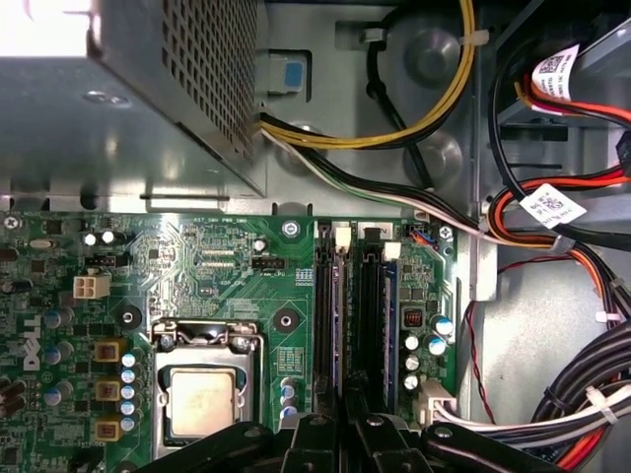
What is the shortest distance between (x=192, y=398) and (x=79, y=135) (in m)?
0.137

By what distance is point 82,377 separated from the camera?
184 millimetres

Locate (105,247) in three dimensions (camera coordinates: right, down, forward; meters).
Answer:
(-0.099, 0.003, 0.184)

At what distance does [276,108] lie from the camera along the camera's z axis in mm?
196

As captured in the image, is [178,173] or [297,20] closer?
[178,173]

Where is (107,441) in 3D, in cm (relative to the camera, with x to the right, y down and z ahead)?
(-9.8, 9.5, 18.4)

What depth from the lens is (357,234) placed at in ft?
0.592

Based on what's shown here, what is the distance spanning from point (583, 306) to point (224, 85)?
0.671 ft

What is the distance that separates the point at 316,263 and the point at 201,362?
0.229 ft

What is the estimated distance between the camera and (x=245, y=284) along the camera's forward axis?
0.604 ft

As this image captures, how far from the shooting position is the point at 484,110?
0.190 metres

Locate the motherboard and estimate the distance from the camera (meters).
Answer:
(212, 260), 0.184 meters

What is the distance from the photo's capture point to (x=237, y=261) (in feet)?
0.605

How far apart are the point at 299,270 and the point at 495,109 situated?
0.342ft

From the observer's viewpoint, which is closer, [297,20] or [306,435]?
[306,435]

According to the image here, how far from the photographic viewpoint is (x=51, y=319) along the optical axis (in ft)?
0.579

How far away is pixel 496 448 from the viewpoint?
86 millimetres

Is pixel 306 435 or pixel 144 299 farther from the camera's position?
pixel 144 299
